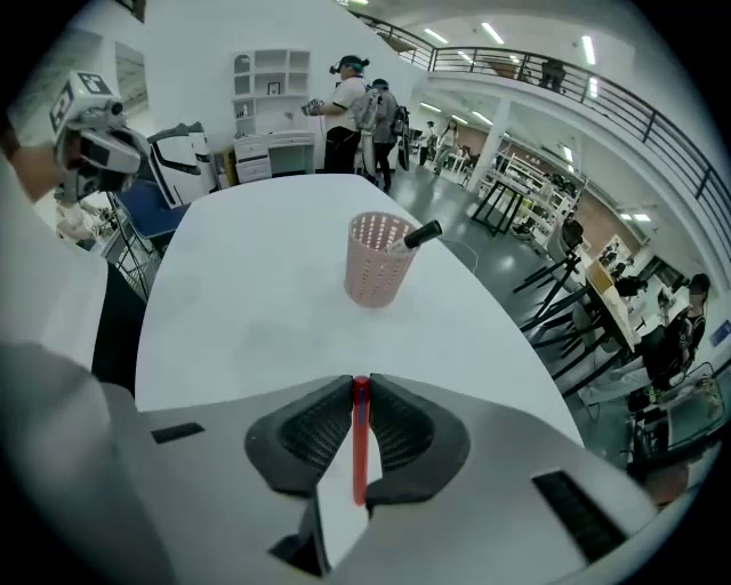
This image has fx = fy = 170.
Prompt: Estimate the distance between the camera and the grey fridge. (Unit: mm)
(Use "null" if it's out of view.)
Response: null

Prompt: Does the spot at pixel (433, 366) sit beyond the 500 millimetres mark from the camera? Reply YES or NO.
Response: NO.

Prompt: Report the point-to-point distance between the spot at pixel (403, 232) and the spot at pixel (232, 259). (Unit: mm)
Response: 305 millimetres.

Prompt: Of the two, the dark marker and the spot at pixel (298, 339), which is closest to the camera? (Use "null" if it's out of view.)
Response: The dark marker.

